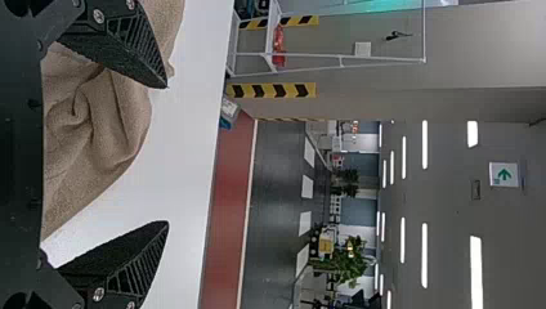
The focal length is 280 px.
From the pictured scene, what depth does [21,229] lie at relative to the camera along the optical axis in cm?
9.7

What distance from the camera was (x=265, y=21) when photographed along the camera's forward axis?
8.186 feet

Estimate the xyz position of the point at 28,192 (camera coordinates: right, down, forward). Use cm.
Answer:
(-8.8, 1.4, 9.8)

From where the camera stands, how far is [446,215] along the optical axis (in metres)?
4.607

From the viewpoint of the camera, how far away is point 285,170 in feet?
16.301

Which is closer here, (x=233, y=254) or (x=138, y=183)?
(x=138, y=183)

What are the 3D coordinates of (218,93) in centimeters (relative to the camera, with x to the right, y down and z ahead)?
(-13.6, -13.8, 64.3)

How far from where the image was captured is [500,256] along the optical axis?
9.631ft

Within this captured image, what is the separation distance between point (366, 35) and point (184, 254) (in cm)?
225.4

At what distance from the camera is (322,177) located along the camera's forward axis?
11.219 m

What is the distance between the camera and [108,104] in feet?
1.008

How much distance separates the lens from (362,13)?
2298 millimetres

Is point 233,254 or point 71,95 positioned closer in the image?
point 71,95

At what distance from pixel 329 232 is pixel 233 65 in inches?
297.39

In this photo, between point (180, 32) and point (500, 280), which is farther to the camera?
point (500, 280)

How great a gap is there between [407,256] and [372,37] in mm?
6505

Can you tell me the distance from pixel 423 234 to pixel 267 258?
373.9 cm

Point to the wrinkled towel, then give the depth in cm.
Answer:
(97, 129), 30.9 cm
